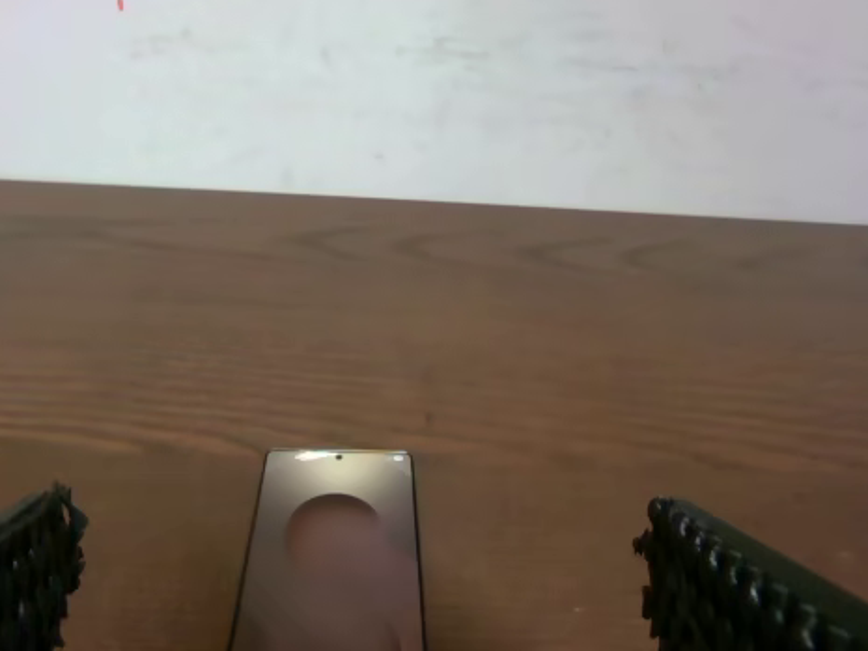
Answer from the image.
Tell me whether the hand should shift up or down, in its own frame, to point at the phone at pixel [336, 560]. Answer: Move down.
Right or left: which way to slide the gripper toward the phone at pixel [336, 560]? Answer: Left, I think.
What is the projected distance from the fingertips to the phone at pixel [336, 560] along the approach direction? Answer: Roughly 12 cm ahead of the tips.
